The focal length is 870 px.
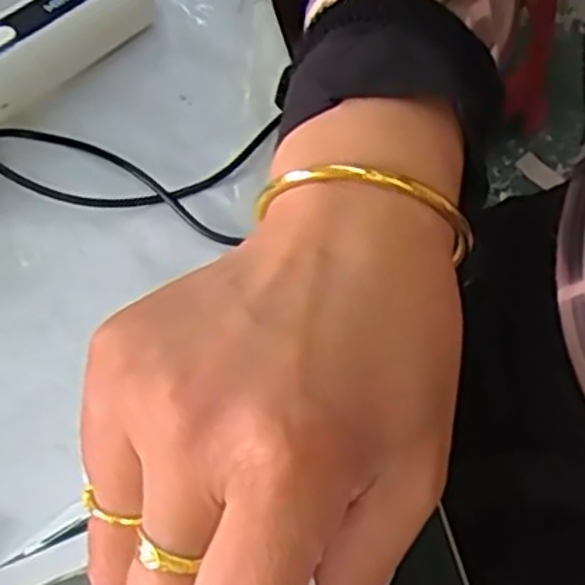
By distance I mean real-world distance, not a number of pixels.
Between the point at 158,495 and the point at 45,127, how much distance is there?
23.5 cm

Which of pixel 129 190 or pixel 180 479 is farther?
pixel 129 190

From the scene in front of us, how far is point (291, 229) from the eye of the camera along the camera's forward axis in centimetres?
23.5

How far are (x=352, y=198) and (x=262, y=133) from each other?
152 millimetres

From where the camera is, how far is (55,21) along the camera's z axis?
0.370 metres

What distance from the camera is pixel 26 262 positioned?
0.359 m

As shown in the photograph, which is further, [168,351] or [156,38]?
[156,38]

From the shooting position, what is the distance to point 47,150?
38.0 cm

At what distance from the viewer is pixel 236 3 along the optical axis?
1.372 ft

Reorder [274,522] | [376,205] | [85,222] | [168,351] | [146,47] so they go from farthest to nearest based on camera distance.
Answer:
[146,47] > [85,222] > [376,205] > [168,351] > [274,522]

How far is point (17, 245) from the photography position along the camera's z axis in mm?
362

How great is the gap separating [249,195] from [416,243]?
0.153 metres

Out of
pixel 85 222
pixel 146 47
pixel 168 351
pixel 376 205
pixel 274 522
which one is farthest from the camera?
pixel 146 47

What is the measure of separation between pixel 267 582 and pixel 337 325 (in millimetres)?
59

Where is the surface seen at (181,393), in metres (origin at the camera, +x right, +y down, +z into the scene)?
(-0.025, 0.022, 0.197)

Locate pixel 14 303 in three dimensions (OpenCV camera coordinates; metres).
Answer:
(-0.110, 0.004, 0.353)

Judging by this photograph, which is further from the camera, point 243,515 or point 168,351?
point 168,351

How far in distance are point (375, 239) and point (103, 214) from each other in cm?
17.3

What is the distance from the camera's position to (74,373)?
33.8 cm

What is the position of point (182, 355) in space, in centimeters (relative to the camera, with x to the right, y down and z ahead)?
(-2.5, 1.5, 20.7)

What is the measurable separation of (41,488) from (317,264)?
15.4 centimetres

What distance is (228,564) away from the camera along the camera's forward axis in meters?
0.188

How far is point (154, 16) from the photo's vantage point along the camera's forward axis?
0.407 meters
